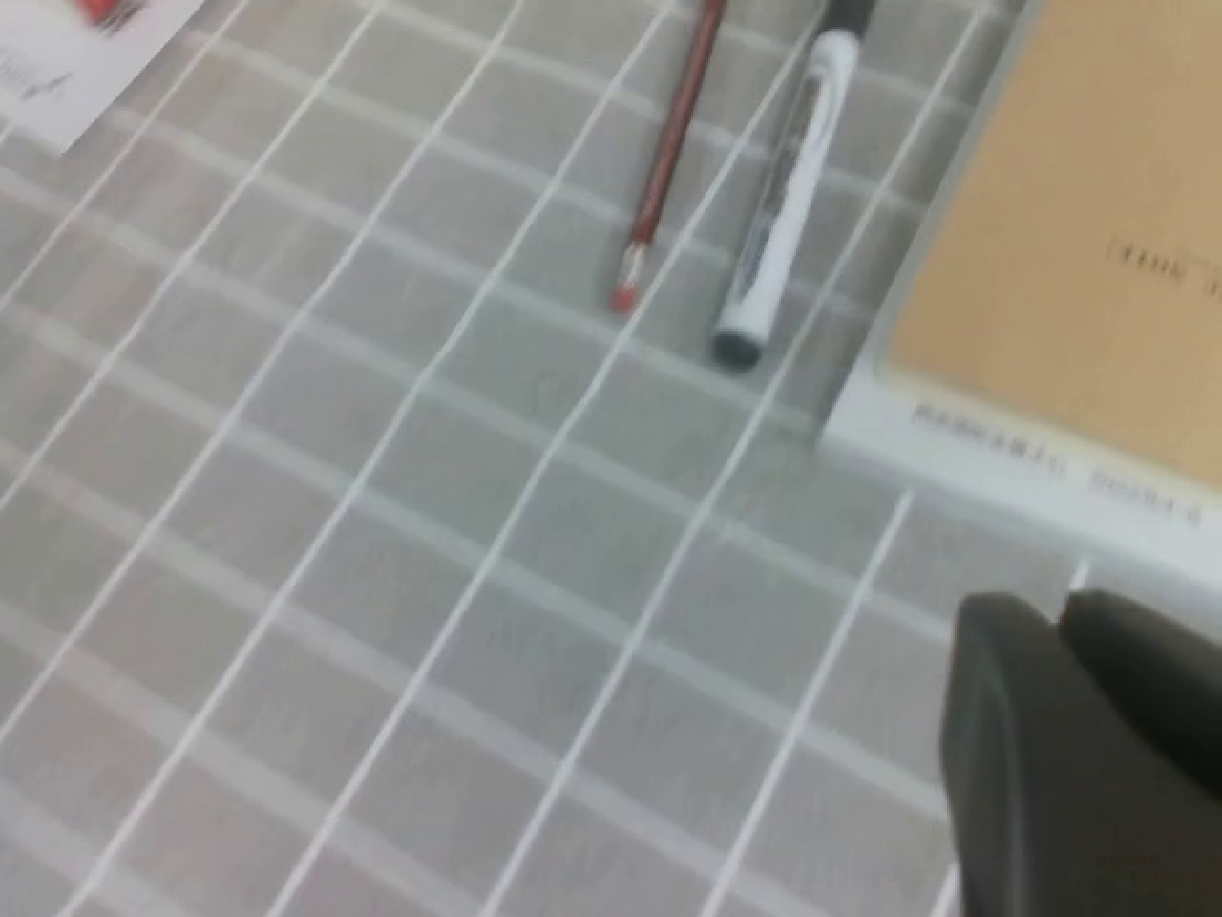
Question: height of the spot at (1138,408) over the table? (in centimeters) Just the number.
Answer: 2.3

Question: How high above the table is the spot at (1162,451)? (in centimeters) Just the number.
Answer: 2.2

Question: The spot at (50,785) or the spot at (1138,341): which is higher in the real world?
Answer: spot at (1138,341)

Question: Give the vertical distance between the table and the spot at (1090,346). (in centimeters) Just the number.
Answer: 2.5

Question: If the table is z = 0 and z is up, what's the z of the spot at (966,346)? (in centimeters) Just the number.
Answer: 2.8

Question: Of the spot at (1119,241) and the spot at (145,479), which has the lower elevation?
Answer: spot at (145,479)

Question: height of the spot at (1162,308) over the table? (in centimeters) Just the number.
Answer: 2.4

